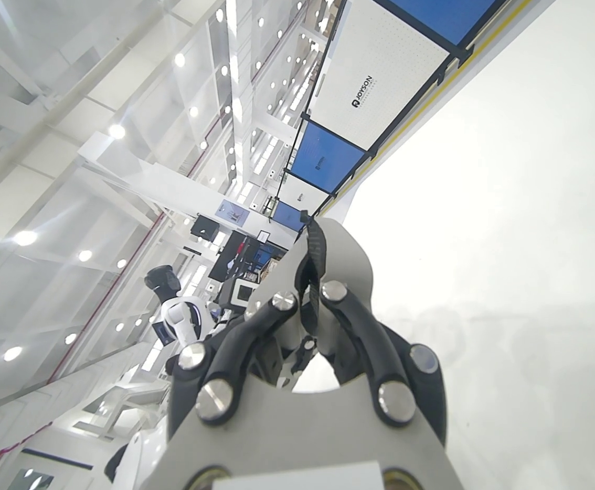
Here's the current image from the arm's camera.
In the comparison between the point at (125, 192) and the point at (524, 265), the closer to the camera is the point at (524, 265).
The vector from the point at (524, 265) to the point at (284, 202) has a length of 495 centimetres.
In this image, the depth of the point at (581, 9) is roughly 19 centimetres.
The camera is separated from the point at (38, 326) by 485 centimetres.
